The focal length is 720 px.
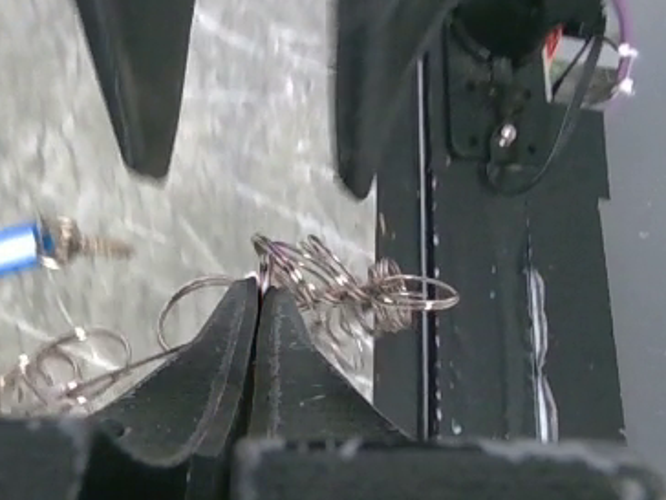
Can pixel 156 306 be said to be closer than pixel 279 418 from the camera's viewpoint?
No

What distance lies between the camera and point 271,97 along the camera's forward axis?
0.447 m

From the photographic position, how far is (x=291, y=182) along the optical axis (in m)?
0.434

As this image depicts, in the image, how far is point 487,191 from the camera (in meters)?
0.461

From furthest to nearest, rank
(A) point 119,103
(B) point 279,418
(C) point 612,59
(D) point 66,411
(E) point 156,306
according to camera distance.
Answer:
(C) point 612,59
(E) point 156,306
(D) point 66,411
(A) point 119,103
(B) point 279,418

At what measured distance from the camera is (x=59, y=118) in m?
0.411

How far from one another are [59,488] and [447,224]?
1.394ft

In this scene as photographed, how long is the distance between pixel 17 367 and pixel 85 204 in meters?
0.096

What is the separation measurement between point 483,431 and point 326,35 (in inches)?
10.46

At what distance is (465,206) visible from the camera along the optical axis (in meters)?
0.454

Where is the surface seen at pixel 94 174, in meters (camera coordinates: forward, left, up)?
(0.406, 0.138, 0.044)

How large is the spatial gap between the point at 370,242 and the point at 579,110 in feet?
0.589

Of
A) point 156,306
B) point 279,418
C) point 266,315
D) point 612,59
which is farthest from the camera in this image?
point 612,59

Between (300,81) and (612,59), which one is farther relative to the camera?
(612,59)

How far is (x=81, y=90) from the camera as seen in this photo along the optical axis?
0.418m

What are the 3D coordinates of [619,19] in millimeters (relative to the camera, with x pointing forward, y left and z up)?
(524, -208, 168)

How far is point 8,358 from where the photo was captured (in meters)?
0.368

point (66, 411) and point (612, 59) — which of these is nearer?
point (66, 411)

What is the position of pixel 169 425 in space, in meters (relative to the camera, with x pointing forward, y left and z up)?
(0.078, 0.018, -0.019)

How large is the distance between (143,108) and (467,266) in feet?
1.032

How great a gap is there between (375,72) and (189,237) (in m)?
0.291

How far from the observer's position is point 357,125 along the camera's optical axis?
140 mm

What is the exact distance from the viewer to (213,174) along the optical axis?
42.3 centimetres
